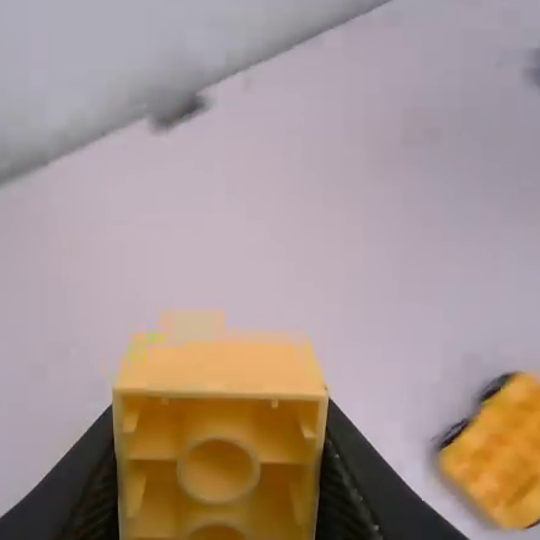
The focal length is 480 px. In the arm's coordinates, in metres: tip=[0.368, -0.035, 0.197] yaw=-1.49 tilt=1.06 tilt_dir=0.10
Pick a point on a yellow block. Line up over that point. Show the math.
Yellow block: at (220, 374)
Spot straight below the gripper: (218, 423)
Offset right in the picture ≈ 0.001 m
Offset up in the picture ≈ 0.000 m
Picture right, in the arm's axes = (cos(yaw), sin(yaw)) = (cos(-1.49), sin(-1.49)) = (0.081, -0.997)
Picture up, in the arm's axes = (-sin(yaw), cos(yaw)) = (0.997, 0.081)
Move = offset right × picture right + offset up × picture up = 0.001 × (0.081, -0.997) + 0.000 × (0.997, 0.081) = (0.000, -0.001) m
New position = tip + move = (0.368, -0.035) + (0.000, -0.001) = (0.368, -0.036) m
Distance to move = √(0.000² + (-0.001)²) = 0.001 m
Lined up already (within 0.02 m)? 0.001 < 0.02, so yes
